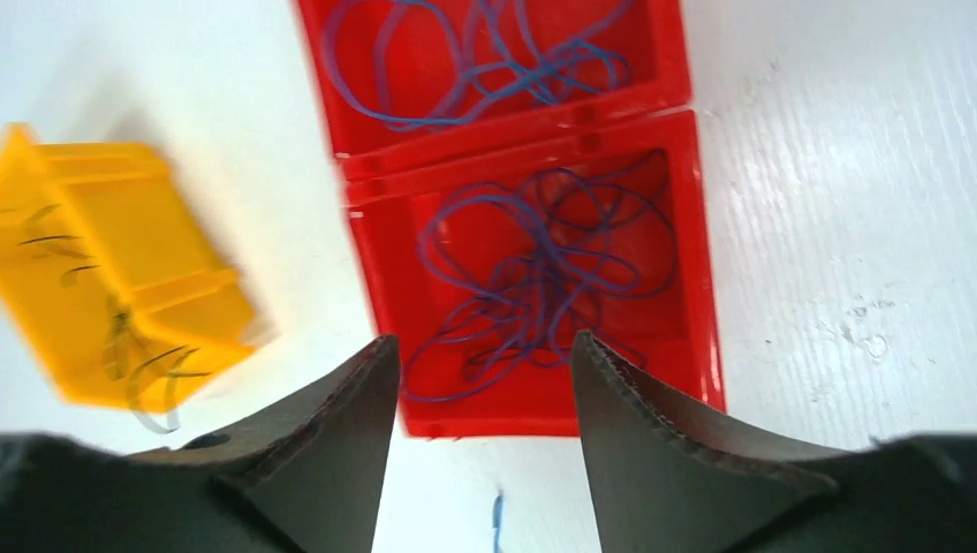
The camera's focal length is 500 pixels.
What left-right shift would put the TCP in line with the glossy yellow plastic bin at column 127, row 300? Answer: Left by 207 mm.
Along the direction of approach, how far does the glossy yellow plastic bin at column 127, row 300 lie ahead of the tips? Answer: 90 mm.
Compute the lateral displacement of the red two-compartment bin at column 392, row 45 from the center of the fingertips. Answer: Left by 52 mm.
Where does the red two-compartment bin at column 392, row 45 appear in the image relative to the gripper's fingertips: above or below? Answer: Above.
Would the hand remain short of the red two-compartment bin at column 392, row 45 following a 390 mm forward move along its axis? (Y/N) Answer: N.
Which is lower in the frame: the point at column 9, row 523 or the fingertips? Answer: The point at column 9, row 523.
